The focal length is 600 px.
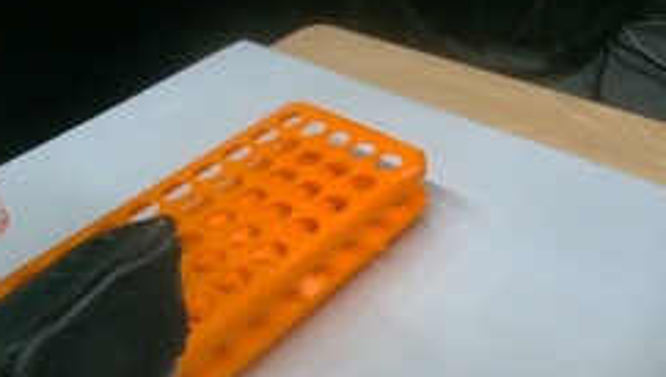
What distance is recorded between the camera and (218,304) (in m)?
0.289

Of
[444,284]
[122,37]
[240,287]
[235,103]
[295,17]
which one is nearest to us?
[240,287]

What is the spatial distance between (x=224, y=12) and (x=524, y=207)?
1.173 m

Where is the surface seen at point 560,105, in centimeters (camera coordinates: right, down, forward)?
(19.0, -6.9, 48.1)

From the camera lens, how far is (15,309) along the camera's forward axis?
2.66 inches

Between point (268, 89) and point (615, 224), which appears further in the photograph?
point (268, 89)

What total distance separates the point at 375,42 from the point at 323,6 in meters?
1.072

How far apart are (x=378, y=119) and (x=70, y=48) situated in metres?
0.839

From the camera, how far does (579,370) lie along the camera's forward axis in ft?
0.894

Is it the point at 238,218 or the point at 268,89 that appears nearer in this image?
the point at 238,218

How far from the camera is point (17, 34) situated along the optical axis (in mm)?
1051

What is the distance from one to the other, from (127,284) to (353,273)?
282 millimetres

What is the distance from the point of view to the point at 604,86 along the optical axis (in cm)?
157.9

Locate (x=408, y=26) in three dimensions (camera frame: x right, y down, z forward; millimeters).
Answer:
(208, -438, 1615)

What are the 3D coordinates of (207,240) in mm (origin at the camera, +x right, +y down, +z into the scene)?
(-65, 28, 327)

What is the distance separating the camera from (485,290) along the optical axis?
0.322 m

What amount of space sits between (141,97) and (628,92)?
1.381m

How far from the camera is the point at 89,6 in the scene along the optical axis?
1.140m

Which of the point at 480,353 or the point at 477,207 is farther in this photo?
the point at 477,207

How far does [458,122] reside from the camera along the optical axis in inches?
17.88

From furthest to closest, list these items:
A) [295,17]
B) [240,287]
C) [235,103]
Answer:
[295,17] → [235,103] → [240,287]

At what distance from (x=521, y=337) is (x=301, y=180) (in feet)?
0.495

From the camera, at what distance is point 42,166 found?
0.518 m
